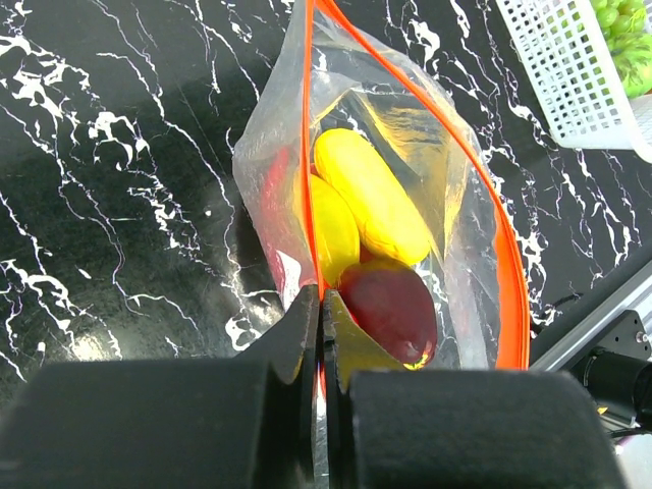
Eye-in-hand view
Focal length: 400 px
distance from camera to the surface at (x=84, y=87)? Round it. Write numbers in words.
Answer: twelve inches
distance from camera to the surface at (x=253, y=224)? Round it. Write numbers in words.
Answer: thirteen inches
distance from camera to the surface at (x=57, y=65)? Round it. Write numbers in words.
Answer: twelve inches
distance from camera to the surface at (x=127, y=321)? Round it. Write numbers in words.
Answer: twelve inches
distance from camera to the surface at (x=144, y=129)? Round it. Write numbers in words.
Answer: twelve inches
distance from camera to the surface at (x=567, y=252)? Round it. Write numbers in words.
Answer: nineteen inches
